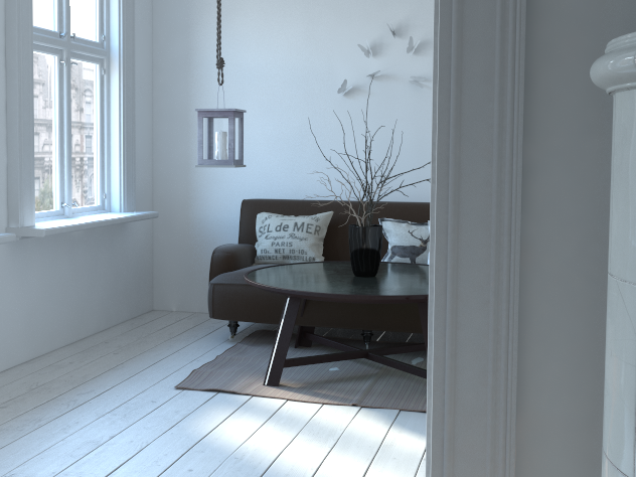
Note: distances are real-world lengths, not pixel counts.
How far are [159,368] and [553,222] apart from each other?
3204mm

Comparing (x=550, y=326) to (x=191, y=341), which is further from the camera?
(x=191, y=341)

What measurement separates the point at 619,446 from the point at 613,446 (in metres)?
0.03

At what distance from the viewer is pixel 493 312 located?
1.88m

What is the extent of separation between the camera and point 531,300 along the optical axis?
192 centimetres

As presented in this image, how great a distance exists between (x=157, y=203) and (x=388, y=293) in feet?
8.83

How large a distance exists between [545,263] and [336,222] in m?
3.92

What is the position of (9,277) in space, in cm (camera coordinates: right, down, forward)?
(-163, 21, 463)

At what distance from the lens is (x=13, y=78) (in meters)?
4.51

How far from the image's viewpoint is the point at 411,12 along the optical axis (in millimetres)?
5837

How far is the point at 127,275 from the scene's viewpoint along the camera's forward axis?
602cm

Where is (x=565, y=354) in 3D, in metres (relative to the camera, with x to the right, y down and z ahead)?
(0.52, 0.24, 1.91)

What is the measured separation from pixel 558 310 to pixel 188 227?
4.66 metres

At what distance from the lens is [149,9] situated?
6206 mm

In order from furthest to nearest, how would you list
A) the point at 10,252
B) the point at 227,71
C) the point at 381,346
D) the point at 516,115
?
the point at 227,71 > the point at 381,346 > the point at 10,252 > the point at 516,115

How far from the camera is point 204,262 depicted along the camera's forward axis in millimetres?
6333

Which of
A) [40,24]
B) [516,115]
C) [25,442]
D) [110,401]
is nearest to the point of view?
[516,115]

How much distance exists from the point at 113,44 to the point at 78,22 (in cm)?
33

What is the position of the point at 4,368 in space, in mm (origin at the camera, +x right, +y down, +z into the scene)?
(-1647, 686, 4616)

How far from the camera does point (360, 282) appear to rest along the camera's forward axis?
179 inches

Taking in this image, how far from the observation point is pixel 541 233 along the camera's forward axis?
190cm

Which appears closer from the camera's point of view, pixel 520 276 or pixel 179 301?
pixel 520 276

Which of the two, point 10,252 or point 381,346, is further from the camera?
point 381,346
